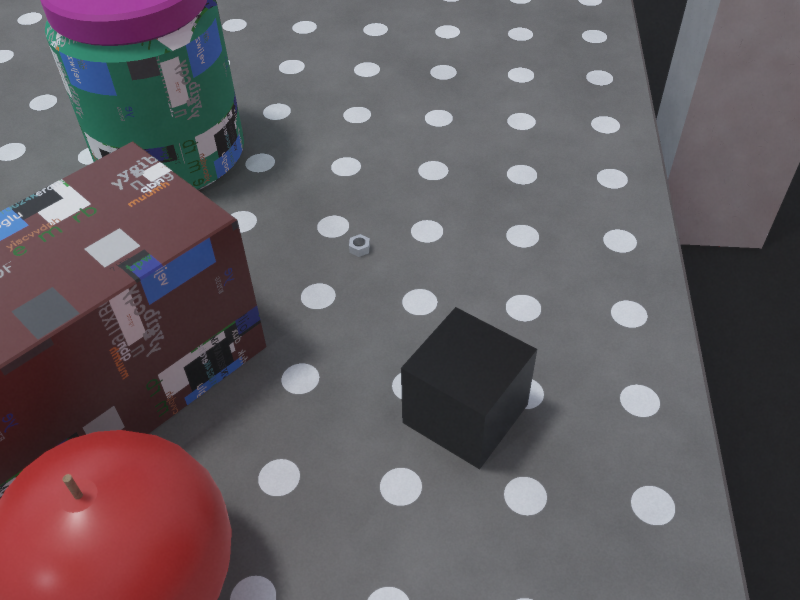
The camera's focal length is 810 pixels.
- the spot at x=169, y=392 z-depth (millimeters): 325
- depth at the cube seen at x=467, y=386 (millimeters): 298
- estimated depth of the nut seen at x=360, y=249 (millimeters): 392
- the spot at x=199, y=21 depth (from camera) (millimeters): 377
